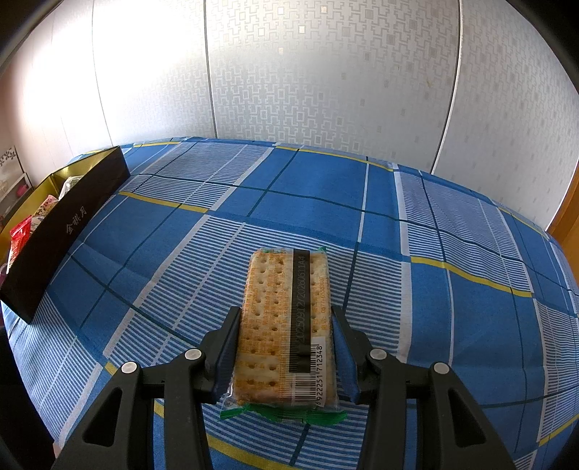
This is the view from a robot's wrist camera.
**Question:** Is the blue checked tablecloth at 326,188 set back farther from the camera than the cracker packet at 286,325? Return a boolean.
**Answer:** True

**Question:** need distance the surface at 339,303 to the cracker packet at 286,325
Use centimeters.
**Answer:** My estimate is 4.3 centimeters.

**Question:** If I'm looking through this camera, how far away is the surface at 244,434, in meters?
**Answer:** It's 0.080 meters away.

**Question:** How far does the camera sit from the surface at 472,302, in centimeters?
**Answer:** It's 12.2 centimeters away.

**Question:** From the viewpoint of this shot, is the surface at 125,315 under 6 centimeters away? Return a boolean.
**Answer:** False

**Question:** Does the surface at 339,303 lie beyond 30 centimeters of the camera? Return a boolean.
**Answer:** False

